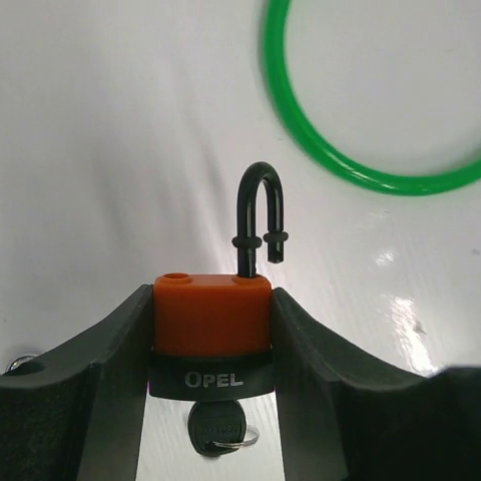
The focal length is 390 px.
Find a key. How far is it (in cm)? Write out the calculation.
Position in the image: (217, 421)
Edge pixels: (189, 430), (247, 427)
Apparent size = sqrt((247 - 189)**2 + (430 - 427)**2) = 58 px
Actual size ~ 2.2 cm
Depth = focal length * actual size / apparent size = 390 * 2.2 / 58 = 14.8 cm
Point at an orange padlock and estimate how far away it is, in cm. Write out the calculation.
Position in the image: (211, 348)
Edge pixels: (161, 275), (270, 285)
Apparent size = sqrt((270 - 161)**2 + (285 - 275)**2) = 109 px
Actual size ~ 3.8 cm
Depth = focal length * actual size / apparent size = 390 * 3.8 / 109 = 13.6 cm
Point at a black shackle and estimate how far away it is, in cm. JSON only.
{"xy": [261, 172], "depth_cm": 14.3}
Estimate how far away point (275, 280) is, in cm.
23.0
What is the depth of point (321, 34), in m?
0.23
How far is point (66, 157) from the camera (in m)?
0.22
